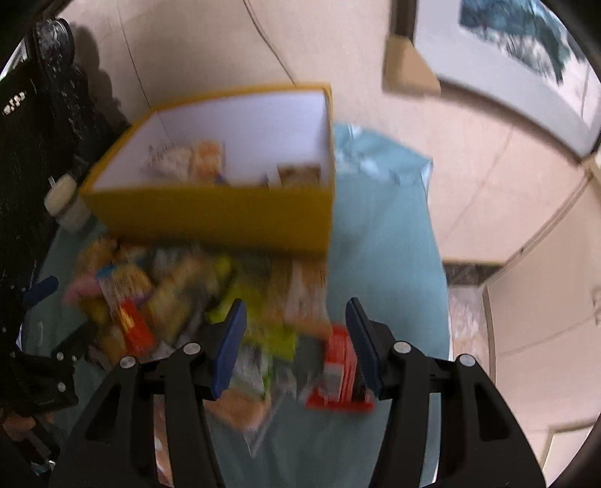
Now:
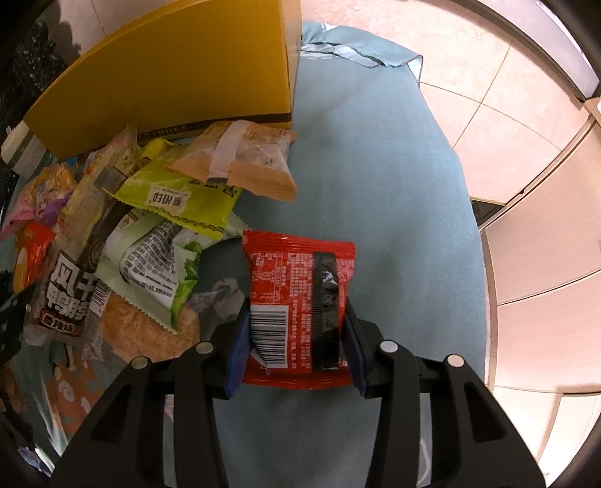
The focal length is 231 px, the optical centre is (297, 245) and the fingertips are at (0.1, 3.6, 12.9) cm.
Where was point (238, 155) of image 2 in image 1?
[300, 308]
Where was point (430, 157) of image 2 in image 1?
[424, 281]
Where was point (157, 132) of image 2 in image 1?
[219, 246]
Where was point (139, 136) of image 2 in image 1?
[203, 246]
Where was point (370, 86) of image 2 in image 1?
[385, 211]
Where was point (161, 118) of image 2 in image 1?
[226, 241]
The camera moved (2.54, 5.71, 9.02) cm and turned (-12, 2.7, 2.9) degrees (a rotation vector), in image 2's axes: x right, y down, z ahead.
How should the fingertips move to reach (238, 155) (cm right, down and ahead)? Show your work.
Match in image 1: (300, 308)
Lens distortion: too large to triangulate
Depth ~ 10.7 cm
Right of the camera ~ -3.0 cm
Down from the camera ~ -4.5 cm
From the fingertips = (right, down, depth) - fingertips = (-3.0, -4.5, 10.7) - (0.1, 3.6, 12.9) = (-3.1, -8.1, -2.2) cm
Is that point where the fingertips would close? no
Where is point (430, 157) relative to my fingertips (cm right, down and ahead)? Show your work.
Match in image 1: (424, 281)
Lens distortion: too large to triangulate
Depth ~ 16.0 cm
Right of the camera ~ 11.1 cm
Down from the camera ~ -7.3 cm
From the fingertips = (right, down, depth) - fingertips = (11.1, -7.3, 16.0) - (0.1, 3.6, 12.9) = (11.0, -10.9, 3.1) cm
Is that point where the fingertips would close? no
